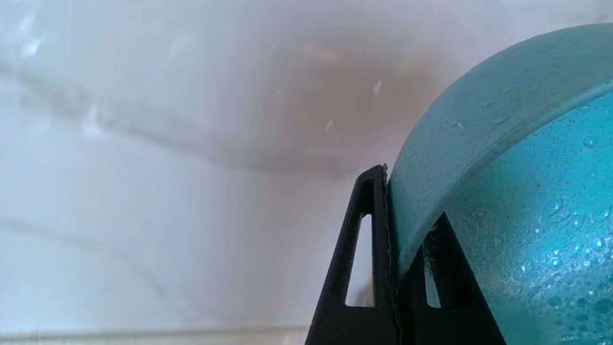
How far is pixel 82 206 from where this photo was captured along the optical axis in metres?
0.390

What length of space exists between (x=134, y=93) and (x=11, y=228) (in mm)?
167

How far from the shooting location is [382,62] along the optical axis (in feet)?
1.260

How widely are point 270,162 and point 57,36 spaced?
0.623 ft

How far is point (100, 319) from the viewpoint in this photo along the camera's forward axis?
0.446m

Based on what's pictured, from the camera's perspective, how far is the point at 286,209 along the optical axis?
1.410 ft

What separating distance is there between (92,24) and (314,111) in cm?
18.5

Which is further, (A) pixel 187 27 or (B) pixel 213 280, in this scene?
(B) pixel 213 280

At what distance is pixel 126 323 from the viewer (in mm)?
453

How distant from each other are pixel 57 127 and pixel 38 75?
41 mm

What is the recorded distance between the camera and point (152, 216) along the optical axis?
1.333 ft

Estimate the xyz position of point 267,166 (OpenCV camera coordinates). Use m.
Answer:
(-0.036, -0.005, 0.406)

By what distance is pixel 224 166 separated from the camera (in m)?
0.399

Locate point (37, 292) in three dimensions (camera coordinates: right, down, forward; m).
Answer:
(-0.260, 0.118, 0.421)

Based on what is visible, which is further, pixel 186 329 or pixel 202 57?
pixel 186 329

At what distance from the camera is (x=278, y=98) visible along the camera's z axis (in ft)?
1.251
